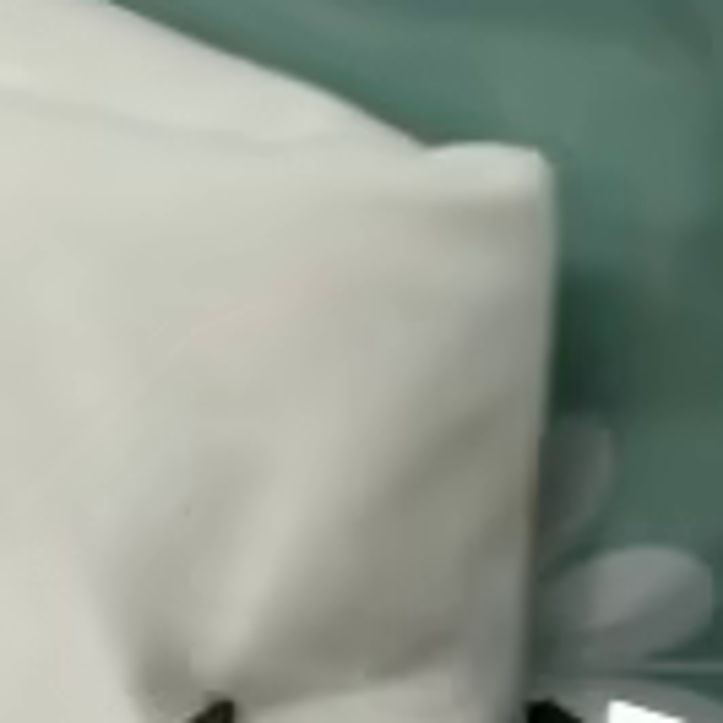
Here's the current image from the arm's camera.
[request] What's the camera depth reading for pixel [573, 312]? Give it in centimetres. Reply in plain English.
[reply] Maybe 14.7cm.
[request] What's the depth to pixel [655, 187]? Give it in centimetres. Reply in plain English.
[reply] It's 13.4cm away.
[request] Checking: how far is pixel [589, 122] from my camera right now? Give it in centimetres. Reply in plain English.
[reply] Somewhere near 13.7cm.
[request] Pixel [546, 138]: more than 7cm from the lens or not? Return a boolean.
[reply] true
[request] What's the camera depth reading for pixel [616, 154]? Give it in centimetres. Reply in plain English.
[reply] Its depth is about 13.6cm.
